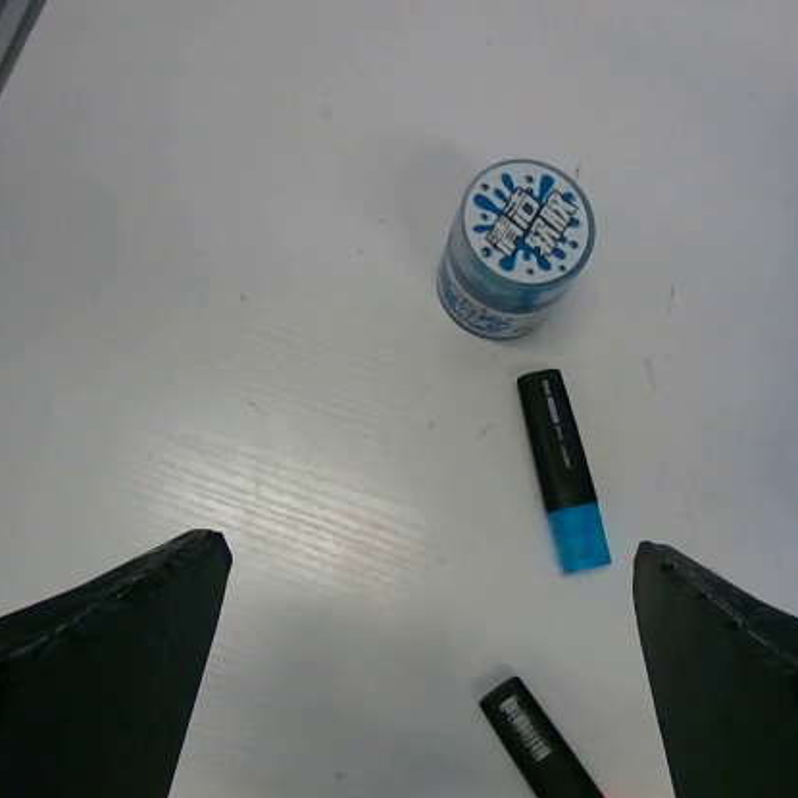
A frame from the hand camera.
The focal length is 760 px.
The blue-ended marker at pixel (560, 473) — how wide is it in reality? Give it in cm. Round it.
~3 cm
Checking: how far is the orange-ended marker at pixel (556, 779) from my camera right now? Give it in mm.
~356 mm
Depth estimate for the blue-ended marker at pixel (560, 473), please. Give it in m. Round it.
~0.38 m
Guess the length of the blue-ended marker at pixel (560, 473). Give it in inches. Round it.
~4 in
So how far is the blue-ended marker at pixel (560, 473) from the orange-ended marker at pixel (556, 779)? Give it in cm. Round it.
~15 cm
